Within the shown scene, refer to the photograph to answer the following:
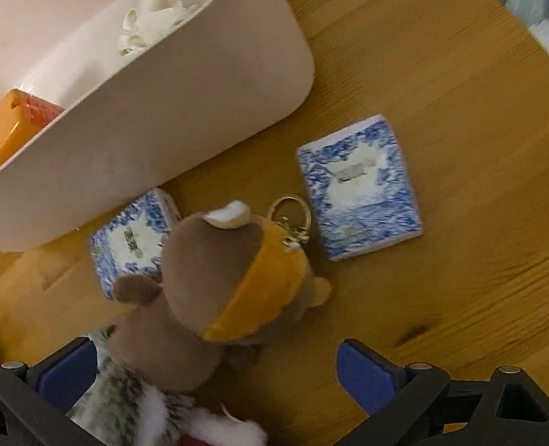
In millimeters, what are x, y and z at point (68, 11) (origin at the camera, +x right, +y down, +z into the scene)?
(-201, -224, 251)

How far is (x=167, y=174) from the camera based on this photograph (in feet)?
0.676

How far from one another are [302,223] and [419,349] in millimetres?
101

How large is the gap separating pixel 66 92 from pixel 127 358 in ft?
0.843

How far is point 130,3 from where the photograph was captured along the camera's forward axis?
10.20 inches

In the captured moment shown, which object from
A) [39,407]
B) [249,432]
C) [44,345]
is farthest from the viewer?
[44,345]

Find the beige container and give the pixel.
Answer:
(115,85)

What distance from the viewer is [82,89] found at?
259 mm

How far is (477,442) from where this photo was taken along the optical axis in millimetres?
52

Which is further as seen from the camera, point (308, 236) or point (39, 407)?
point (308, 236)

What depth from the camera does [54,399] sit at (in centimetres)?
7.8

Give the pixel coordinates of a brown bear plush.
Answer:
(224, 282)

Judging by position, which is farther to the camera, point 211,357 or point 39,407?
point 211,357

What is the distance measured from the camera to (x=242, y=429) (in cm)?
16.8

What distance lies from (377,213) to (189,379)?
136 millimetres

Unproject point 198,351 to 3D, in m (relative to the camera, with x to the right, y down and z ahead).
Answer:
(-0.039, 0.068, 0.167)

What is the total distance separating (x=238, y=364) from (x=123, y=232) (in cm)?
11.6

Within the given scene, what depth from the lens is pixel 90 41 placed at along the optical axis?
0.873ft

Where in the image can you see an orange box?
[11,135]

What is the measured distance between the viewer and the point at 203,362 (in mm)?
169
